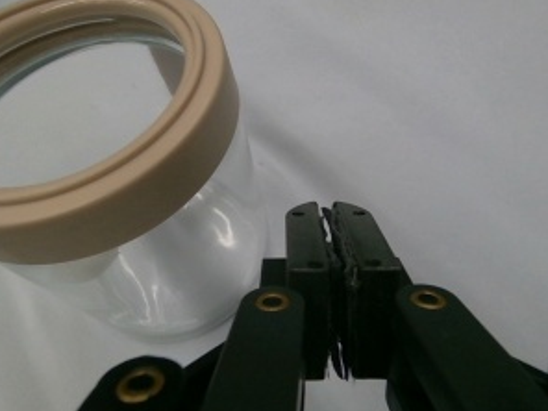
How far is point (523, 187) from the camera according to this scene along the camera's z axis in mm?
170

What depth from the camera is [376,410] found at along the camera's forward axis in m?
0.13

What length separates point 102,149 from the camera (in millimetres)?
209

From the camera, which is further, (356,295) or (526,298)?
(526,298)

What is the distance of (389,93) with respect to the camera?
0.678 feet

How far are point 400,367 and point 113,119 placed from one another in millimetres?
200

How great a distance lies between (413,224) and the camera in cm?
16.7

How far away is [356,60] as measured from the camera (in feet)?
0.73

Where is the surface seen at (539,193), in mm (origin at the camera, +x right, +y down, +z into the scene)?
(114, -5, 167)

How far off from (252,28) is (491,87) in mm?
140

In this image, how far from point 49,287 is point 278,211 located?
9.9 centimetres

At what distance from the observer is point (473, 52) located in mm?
216

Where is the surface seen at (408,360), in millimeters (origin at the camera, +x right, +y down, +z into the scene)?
(21, 24, 61)

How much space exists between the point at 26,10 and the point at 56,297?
10.7 cm

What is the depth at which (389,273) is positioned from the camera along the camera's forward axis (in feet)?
0.24

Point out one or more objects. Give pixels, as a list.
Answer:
- beige ring (74, 132)
- glass jar (165, 263)

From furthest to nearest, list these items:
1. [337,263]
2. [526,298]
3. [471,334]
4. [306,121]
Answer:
[306,121]
[526,298]
[337,263]
[471,334]

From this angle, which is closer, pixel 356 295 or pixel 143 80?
pixel 356 295
